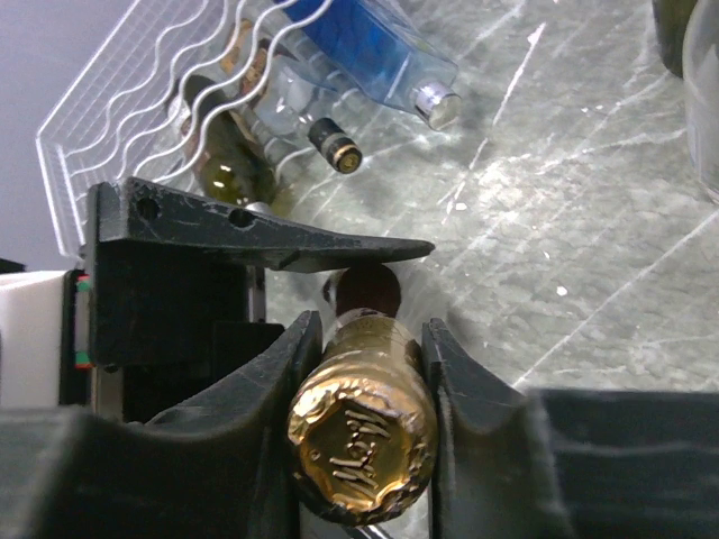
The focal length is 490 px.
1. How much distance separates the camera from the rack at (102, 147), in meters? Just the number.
0.597
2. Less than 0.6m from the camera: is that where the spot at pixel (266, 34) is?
yes
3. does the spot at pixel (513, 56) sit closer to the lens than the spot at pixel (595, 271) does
no
